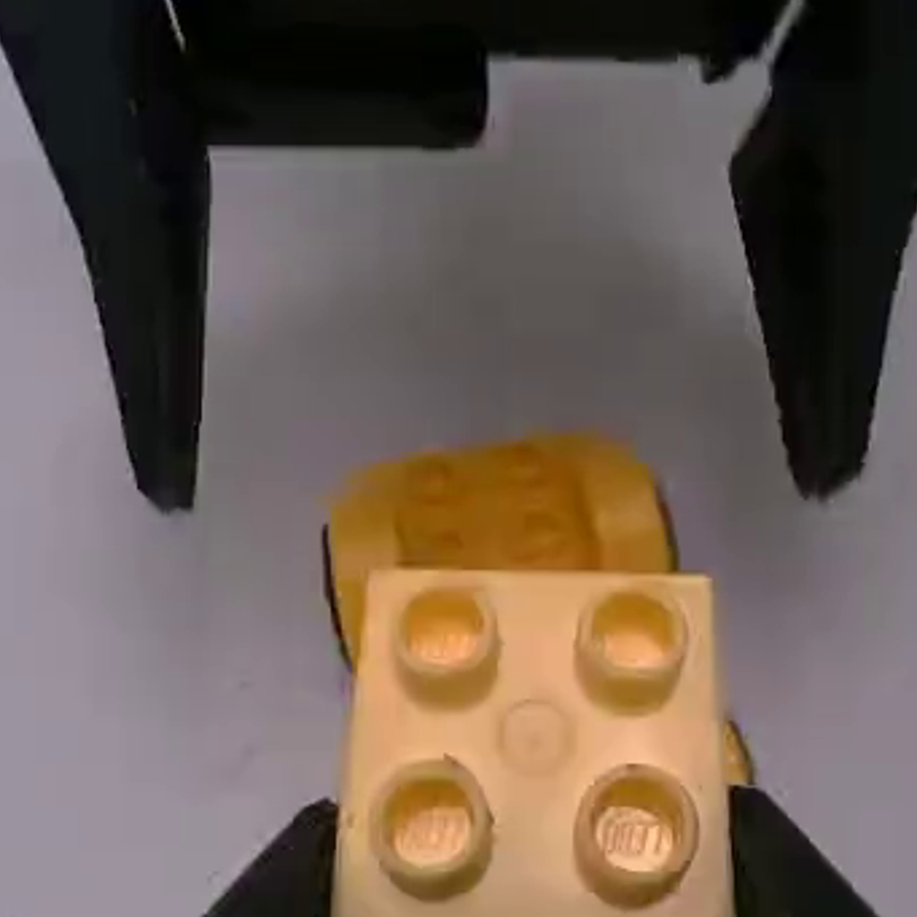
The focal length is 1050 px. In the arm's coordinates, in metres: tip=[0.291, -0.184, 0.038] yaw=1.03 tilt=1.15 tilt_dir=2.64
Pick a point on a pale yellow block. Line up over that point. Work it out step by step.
Pale yellow block: at (536, 912)
Going straight down, the gripper lands at: (536, 853)
Error right in the image ≈ 0.002 m
Error up in the image ≈ -0.008 m
Image right, in the arm's axes = (cos(yaw), sin(yaw)) = (cos(1.03), sin(1.03)) = (0.515, 0.857)
Image up, in the arm's axes = (-sin(yaw), cos(yaw)) = (-0.857, 0.515)
Move = error right × image right + error up × image up = 0.002 × (0.515, 0.857) + (-0.008) × (-0.857, 0.515) = (0.008, -0.002) m
New position = tip + move = (0.291, -0.184) + (0.008, -0.002) = (0.299, -0.186) m
Length of the move = √(0.008² + (-0.002)²) = 0.008 m
Lined up already (within 0.02 m)? 0.008 < 0.02, so yes
